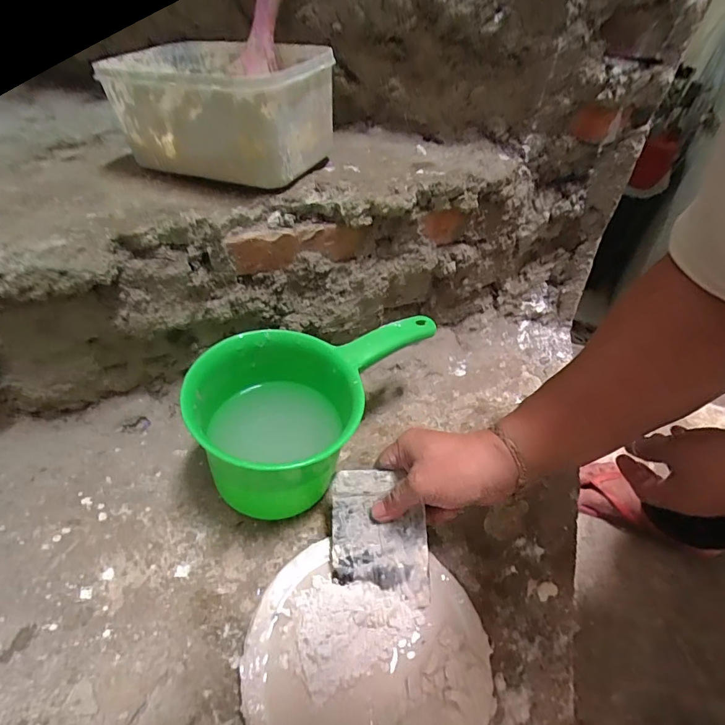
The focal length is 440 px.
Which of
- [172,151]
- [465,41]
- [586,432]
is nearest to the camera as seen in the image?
[586,432]

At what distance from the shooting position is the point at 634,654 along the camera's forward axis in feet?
1.838

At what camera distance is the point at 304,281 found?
442mm

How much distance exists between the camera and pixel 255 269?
418mm

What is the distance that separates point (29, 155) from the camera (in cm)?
46.4

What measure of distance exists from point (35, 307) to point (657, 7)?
60.0 cm

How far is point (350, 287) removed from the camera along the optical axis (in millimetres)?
465

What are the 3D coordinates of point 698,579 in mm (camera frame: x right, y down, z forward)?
(491, 316, 640)

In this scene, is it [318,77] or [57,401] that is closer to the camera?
[318,77]

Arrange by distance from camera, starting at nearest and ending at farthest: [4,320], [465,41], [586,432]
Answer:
[586,432]
[4,320]
[465,41]

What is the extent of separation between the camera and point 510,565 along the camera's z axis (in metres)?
0.393

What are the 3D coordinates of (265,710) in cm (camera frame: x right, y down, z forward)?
(-6.6, 23.7, 29.9)

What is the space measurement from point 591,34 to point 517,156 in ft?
0.389

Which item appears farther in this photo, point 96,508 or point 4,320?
point 96,508

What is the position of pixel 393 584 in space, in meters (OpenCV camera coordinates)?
(0.025, 0.180, 0.355)

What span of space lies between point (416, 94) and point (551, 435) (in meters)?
0.393

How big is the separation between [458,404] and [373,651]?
10.80 inches

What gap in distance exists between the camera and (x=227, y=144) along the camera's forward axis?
1.211 feet

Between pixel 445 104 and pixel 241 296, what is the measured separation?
0.311m

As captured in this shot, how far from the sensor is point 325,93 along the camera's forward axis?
0.411 m

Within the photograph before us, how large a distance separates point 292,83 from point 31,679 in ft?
1.588

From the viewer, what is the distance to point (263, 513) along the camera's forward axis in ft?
1.300

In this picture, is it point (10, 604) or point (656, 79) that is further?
point (656, 79)
